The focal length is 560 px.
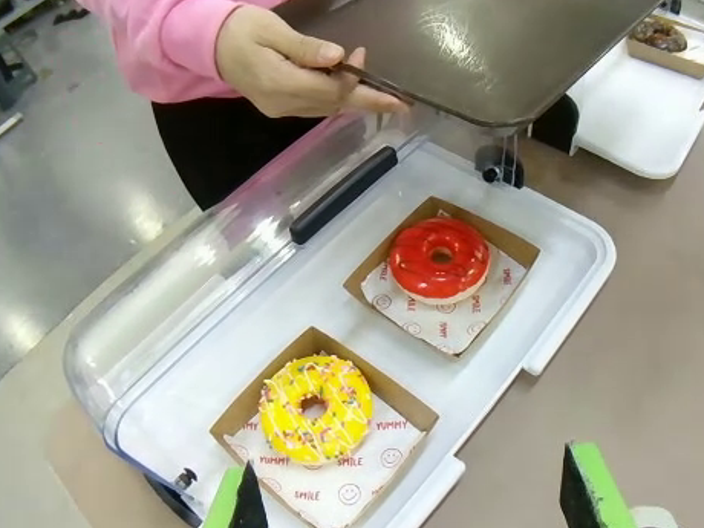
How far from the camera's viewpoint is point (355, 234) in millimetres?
579

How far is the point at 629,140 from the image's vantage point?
61.9 centimetres

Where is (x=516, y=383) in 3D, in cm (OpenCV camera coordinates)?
(14.2, 10.3, 45.9)

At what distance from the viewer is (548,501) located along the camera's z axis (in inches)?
15.45

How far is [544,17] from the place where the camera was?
458 mm

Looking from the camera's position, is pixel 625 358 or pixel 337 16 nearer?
pixel 625 358

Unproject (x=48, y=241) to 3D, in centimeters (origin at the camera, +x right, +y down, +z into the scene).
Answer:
(-117.0, -10.2, 191.8)

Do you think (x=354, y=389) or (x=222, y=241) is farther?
(x=354, y=389)

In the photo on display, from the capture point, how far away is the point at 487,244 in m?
0.54

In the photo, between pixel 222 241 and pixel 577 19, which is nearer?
pixel 222 241

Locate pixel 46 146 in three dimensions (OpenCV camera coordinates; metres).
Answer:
(-1.432, -0.563, 2.294)

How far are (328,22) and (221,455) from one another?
15.97 inches

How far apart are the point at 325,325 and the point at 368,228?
0.402ft

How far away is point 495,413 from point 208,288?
10.30 inches

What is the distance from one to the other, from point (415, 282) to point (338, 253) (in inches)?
4.11

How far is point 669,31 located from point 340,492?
2.674 ft

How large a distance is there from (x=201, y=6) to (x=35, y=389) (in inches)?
61.40

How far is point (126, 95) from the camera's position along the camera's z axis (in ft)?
8.00

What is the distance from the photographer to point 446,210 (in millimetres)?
556

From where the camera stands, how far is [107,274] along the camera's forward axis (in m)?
1.78

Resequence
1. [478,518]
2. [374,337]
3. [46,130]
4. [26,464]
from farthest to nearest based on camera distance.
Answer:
[46,130] > [26,464] > [374,337] > [478,518]

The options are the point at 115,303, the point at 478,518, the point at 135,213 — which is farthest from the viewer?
the point at 135,213

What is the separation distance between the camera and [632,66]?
720 millimetres
